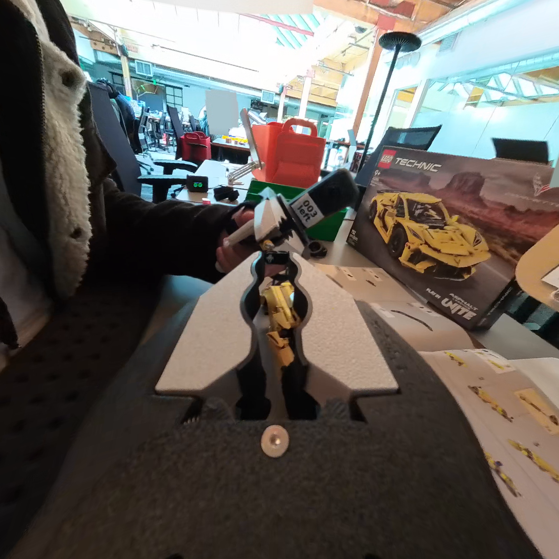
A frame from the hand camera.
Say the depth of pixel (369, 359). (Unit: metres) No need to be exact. 0.07
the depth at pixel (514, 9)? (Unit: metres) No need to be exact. 3.17
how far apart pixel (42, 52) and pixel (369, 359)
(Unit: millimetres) 338
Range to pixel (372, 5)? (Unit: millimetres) 3869
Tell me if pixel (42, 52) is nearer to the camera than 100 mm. no
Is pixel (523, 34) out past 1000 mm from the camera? yes
